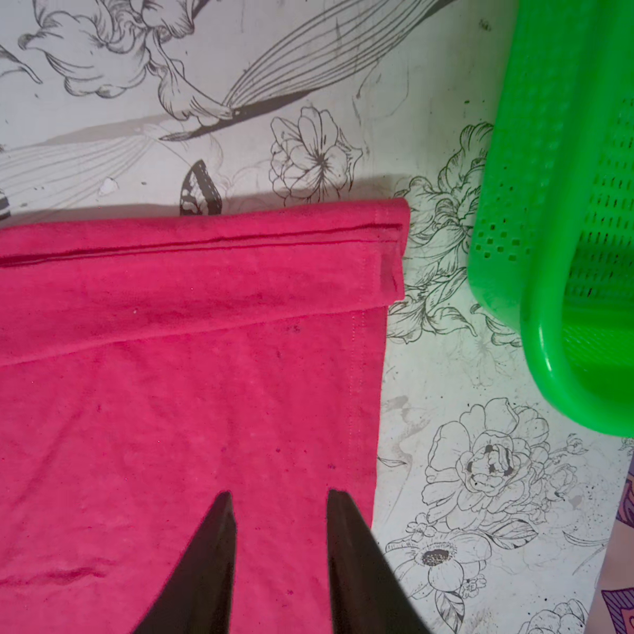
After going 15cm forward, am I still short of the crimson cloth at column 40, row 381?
No.
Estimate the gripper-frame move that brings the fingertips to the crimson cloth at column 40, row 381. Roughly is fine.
14cm to the left, 4cm down and 10cm forward.
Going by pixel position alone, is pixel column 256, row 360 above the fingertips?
Yes.
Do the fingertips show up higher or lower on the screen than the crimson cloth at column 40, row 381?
Lower.
